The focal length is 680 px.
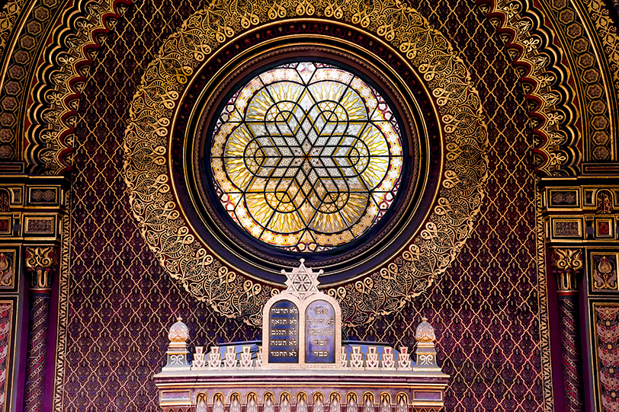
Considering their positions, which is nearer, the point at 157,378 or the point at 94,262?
the point at 157,378

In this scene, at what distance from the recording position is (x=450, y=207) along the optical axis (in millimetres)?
7031

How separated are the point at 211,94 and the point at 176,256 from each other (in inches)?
70.5

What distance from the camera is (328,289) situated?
6.95 m

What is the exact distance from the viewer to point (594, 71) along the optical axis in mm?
6707

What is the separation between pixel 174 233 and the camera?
706 centimetres

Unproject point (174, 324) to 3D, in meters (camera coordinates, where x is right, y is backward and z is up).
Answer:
(-1.20, -6.04, -1.06)

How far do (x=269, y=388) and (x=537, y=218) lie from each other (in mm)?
3236

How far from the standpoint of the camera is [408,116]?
726 centimetres

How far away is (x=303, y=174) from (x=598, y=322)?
3.31m

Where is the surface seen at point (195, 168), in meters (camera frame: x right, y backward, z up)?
(-1.22, -7.24, 0.40)

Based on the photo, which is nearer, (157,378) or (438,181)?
(157,378)

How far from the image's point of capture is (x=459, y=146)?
711 cm

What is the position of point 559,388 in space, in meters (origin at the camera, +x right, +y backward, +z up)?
(2.43, -6.59, -1.77)

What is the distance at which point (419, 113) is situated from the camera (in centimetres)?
722

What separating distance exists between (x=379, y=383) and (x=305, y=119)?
306cm

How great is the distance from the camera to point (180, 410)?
19.0 ft

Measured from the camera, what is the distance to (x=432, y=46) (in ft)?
23.6

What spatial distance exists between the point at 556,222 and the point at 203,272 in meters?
3.58

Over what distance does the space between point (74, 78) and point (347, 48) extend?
9.44ft
